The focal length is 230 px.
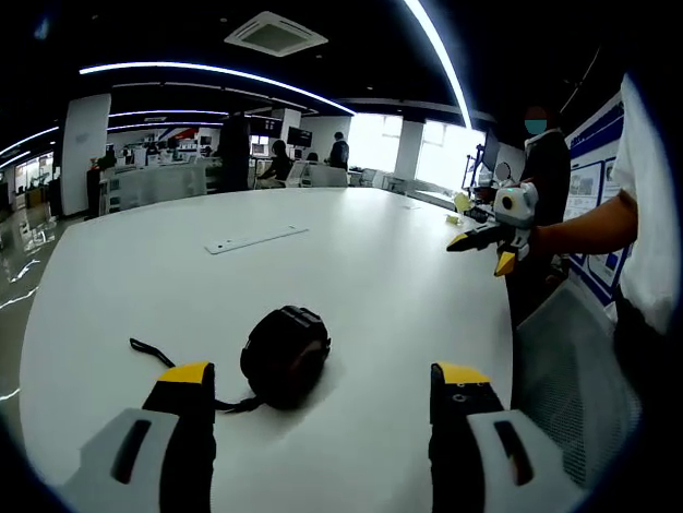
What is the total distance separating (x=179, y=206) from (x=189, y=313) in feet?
2.145

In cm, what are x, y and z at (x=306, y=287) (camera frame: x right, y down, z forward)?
(-5.9, 5.2, 38.0)

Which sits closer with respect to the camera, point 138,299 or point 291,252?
point 138,299

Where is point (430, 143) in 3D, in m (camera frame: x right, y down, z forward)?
(2.340, -2.950, 5.168)

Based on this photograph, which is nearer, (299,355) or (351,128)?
(299,355)

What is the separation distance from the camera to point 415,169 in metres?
5.532

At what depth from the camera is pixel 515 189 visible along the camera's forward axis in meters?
0.311

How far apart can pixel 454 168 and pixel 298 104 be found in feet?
15.529

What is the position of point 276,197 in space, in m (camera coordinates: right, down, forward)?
(-0.304, -0.281, 1.027)

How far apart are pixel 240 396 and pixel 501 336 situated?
416 mm

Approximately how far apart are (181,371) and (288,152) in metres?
4.526

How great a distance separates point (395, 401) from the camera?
0.670ft

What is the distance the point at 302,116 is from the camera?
260.79 inches

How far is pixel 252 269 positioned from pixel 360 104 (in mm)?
7118

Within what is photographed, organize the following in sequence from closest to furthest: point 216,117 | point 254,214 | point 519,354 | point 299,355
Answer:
point 299,355
point 519,354
point 254,214
point 216,117

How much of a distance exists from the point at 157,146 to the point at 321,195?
18.575ft

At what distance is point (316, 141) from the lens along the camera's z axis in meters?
6.727

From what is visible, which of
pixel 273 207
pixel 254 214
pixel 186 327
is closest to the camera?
pixel 186 327

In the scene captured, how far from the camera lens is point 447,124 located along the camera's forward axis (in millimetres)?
4757

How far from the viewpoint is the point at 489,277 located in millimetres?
573

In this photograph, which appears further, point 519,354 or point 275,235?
point 275,235

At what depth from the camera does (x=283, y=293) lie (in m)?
0.353

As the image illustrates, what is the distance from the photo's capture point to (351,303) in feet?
1.180
